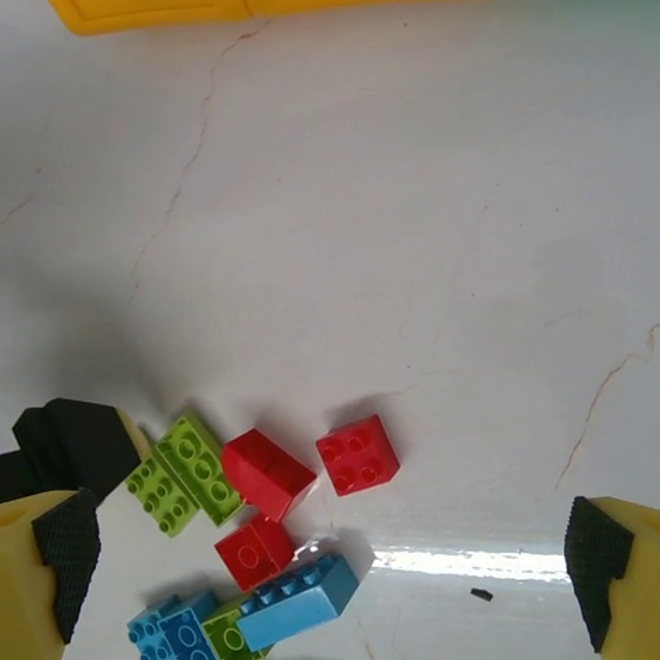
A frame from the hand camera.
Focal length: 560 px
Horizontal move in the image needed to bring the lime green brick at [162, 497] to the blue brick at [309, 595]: right.
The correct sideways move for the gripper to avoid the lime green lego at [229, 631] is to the right.
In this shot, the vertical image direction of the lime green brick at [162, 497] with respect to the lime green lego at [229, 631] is up.
